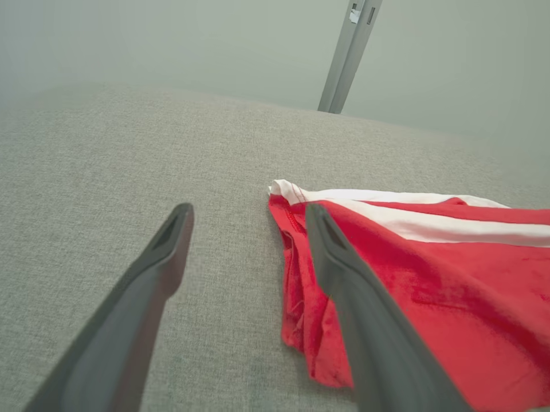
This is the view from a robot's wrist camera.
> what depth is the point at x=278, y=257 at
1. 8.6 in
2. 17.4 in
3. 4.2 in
1
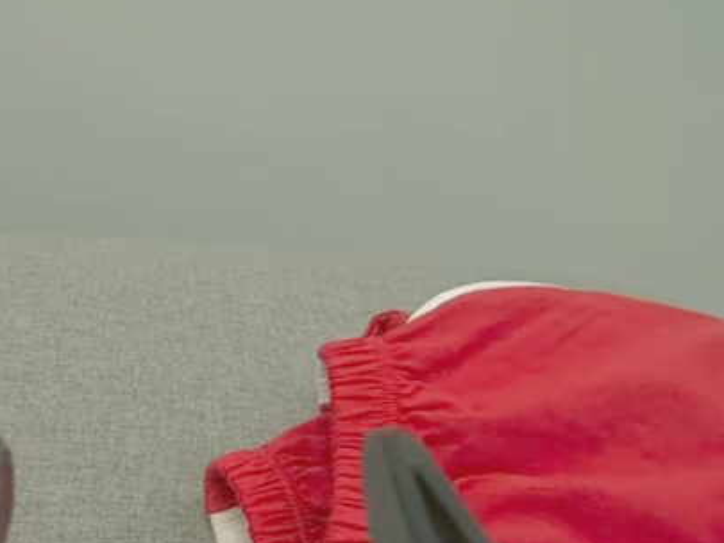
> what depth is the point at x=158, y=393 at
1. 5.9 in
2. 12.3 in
2
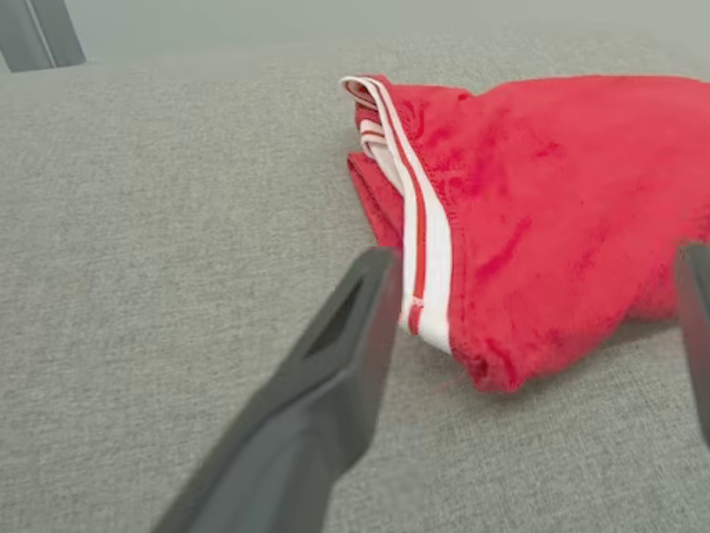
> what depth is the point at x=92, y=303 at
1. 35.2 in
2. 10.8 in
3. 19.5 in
2
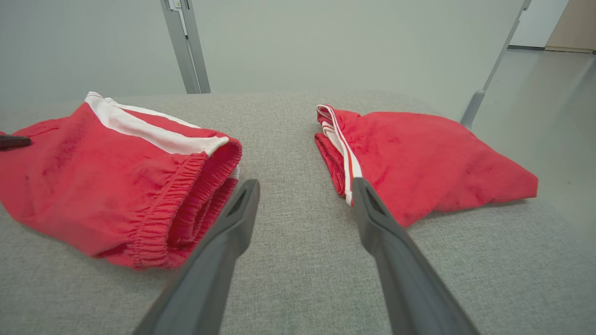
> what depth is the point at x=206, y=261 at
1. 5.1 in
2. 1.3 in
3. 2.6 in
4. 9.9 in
3
